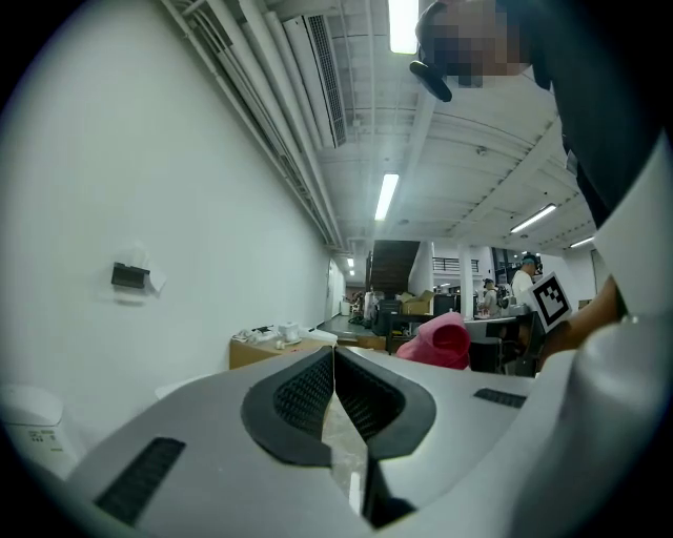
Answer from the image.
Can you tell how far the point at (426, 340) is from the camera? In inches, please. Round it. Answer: 8
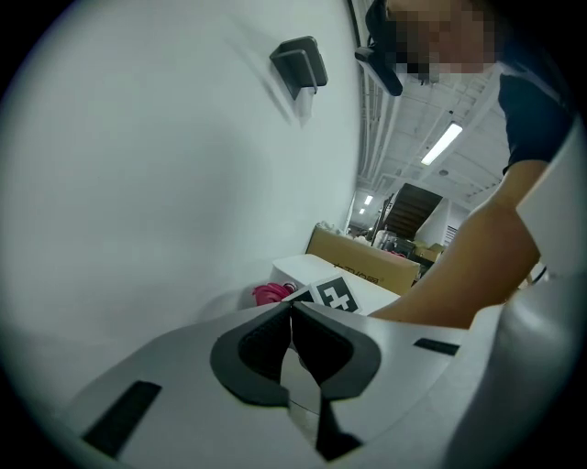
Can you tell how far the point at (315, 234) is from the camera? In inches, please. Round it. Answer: 40
